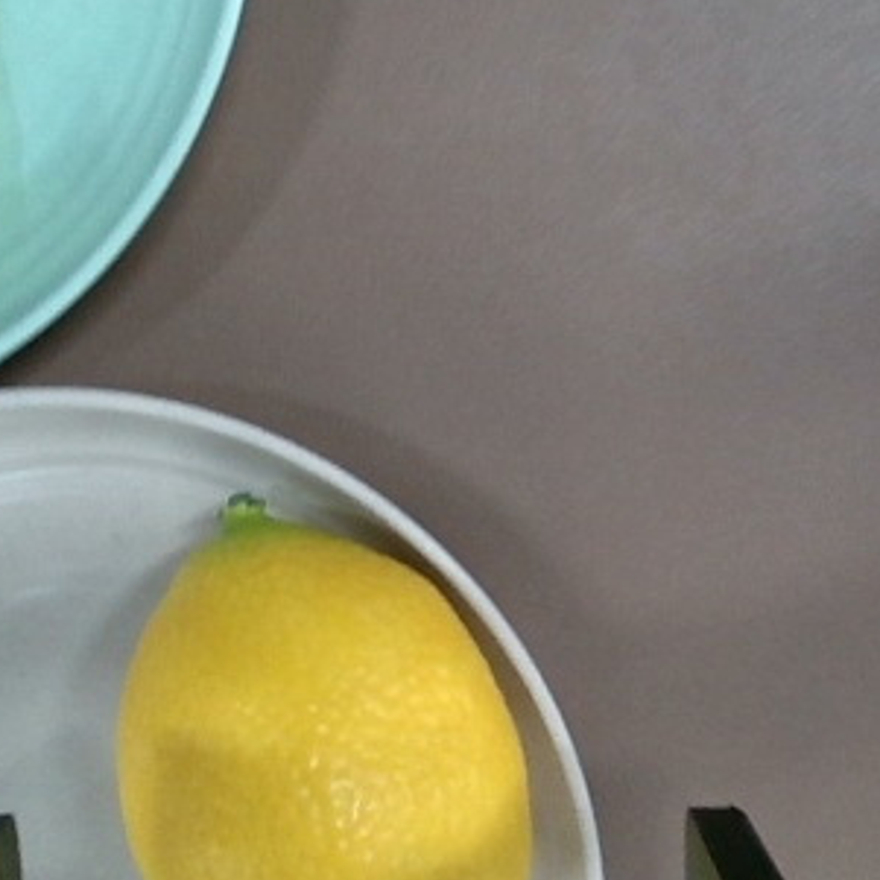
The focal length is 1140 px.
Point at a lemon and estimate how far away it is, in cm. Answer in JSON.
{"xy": [323, 776], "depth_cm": 16.5}
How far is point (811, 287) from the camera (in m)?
0.221
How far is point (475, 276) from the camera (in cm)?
22.3
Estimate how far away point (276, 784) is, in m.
0.165
